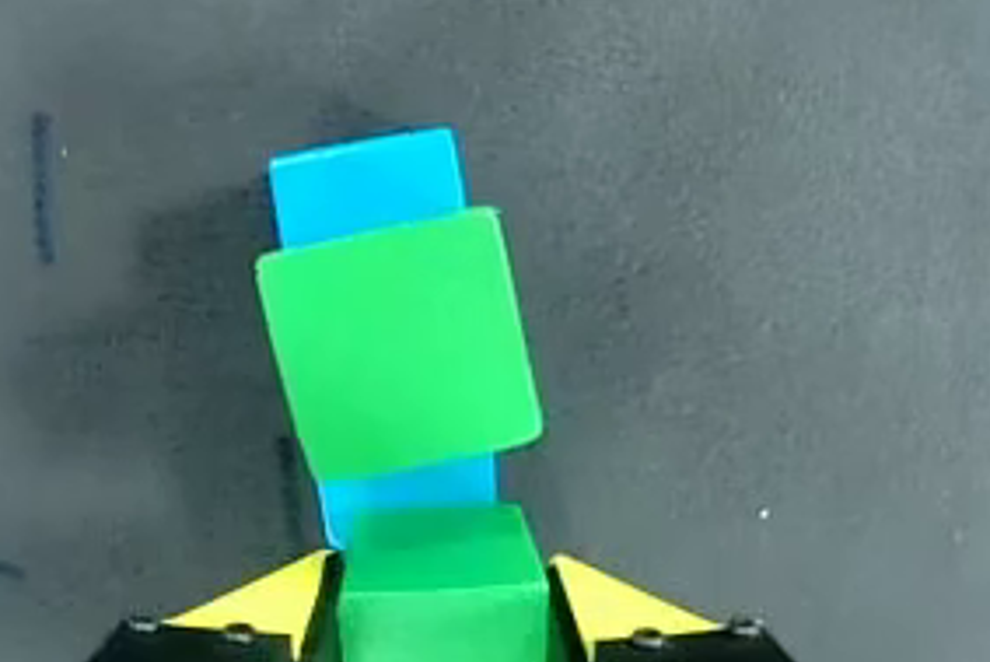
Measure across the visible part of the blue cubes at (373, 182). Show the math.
Real span ≈ 3.0 cm
Edges: (274, 204), (458, 164)
Apparent span = √((458 − 274)² + (204 − 164)²) = 188 px
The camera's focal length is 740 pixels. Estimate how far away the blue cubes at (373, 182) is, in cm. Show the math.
Distance from the camera = focal length × real span / apparent span = 740 × 3.0 / 188 = 11.8 cm
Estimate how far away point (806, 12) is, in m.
0.152
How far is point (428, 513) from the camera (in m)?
0.118
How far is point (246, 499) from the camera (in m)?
0.149
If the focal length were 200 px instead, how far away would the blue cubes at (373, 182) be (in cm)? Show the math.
Distance from the camera = focal length × real span / apparent span = 200 × 3.0 / 188 = 3.2 cm
